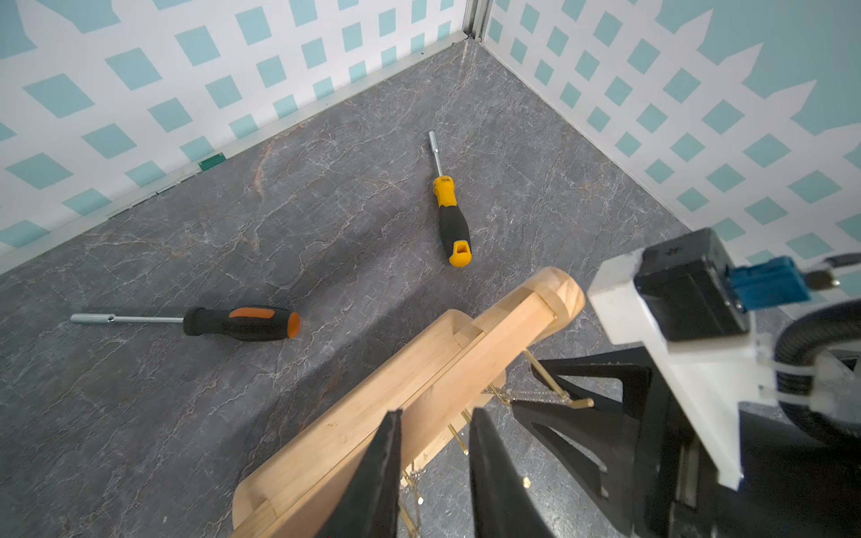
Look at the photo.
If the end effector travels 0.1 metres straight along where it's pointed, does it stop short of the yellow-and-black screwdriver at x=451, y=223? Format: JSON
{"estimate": true}

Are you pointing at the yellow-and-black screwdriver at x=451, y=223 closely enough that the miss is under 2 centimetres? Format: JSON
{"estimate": false}

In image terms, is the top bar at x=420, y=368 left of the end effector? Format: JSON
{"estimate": true}

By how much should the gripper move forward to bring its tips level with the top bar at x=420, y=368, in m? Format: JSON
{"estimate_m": 0.16}

